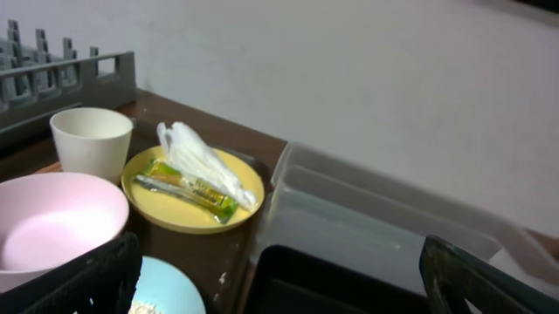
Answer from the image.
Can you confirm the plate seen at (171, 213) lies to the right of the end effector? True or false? False
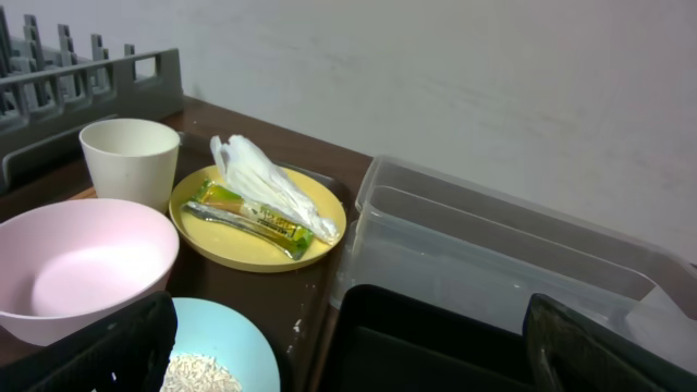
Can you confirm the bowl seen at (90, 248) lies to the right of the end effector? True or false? False
